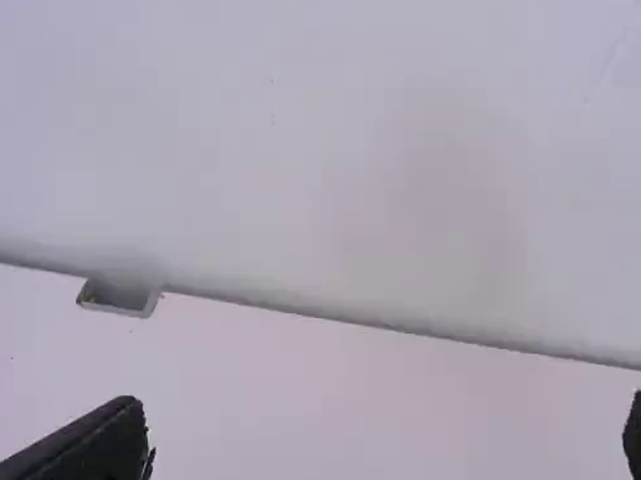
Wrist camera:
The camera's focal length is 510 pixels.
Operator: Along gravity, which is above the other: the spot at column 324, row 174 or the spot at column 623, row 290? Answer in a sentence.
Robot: The spot at column 324, row 174 is higher.
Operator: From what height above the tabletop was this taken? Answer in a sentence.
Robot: It's 40.9 centimetres up.
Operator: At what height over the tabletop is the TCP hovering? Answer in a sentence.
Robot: The drop is 31.9 centimetres.
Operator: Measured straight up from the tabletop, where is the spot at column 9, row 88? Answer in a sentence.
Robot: It's 17.6 centimetres up.
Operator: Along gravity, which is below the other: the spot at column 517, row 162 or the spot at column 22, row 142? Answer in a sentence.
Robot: It's the spot at column 22, row 142.
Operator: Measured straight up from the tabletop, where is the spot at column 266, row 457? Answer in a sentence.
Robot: It's 0.0 centimetres up.
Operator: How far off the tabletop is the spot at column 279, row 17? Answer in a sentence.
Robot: It's 27.1 centimetres up.
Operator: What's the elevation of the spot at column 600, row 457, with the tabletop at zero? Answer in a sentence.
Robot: It's 0.0 centimetres up.
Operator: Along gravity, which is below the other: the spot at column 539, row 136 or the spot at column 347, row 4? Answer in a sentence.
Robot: It's the spot at column 539, row 136.
